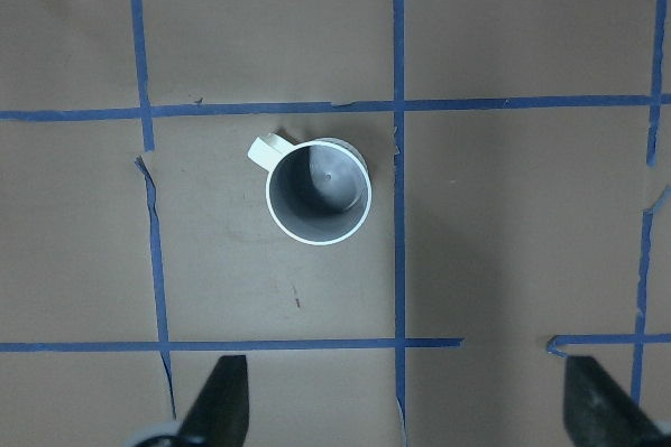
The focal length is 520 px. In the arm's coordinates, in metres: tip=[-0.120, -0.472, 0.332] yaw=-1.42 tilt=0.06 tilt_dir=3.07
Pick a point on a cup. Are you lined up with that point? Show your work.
Cup: pixel (318, 192)
Where the gripper would land: (380, 185)
Error right in the picture ≈ -0.059 m
Error up in the picture ≈ -0.006 m
Picture right, in the arm's axes = (cos(yaw), sin(yaw)) = (cos(-1.42), sin(-1.42)) = (0.150, -0.989)
Picture up, in the arm's axes = (-sin(yaw), cos(yaw)) = (0.989, 0.150)
Move = error right × picture right + error up × picture up = -0.059 × (0.150, -0.989) + (-0.006) × (0.989, 0.150) = (-0.015, 0.057) m
Goal = tip + move = (-0.120, -0.472) + (-0.015, 0.057) = (-0.135, -0.415) m
Length of the move = √((-0.015)² + 0.057²) = 0.059 m
Lined up (within 0.02 m)? 0.059 ≥ 0.02, so no
